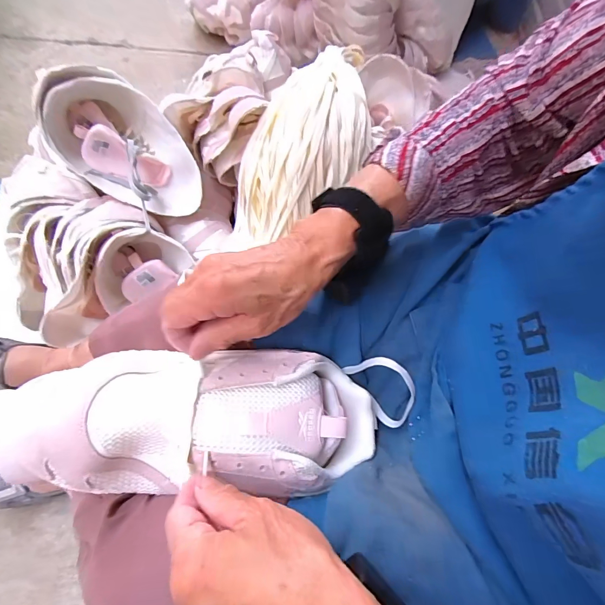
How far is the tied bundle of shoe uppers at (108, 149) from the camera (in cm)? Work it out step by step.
Edges: (34, 85), (202, 194)
Physical span ≈ 32.5 cm
Span in the image = √((202 − 34)² + (194 − 85)²) = 200 px
Focal length ≈ 340 px
Distance from the camera = focal length × physical span / span in the image = 340 × 32.5 / 200 = 55.2 cm
